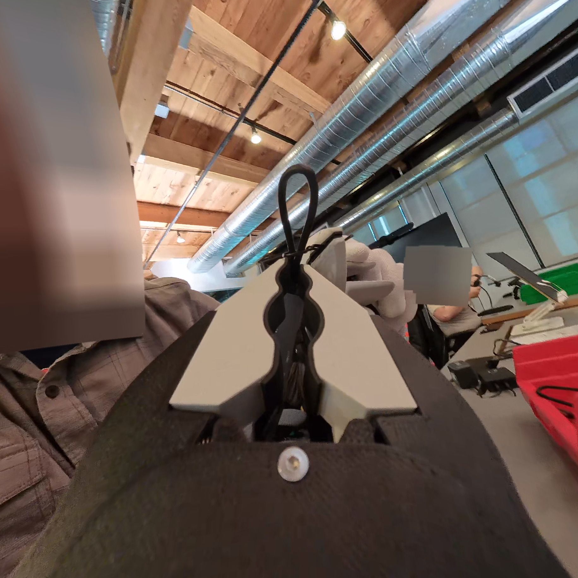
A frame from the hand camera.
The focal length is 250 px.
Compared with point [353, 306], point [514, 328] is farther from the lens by 42.1 inches.
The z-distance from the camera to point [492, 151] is 156.2 inches.
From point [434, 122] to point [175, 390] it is 146.3 inches.
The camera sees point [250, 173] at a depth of 141.6 inches.
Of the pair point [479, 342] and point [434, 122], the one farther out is point [434, 122].
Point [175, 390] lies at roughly 2.6 inches from the camera.
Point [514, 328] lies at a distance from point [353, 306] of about 58.9 inches.
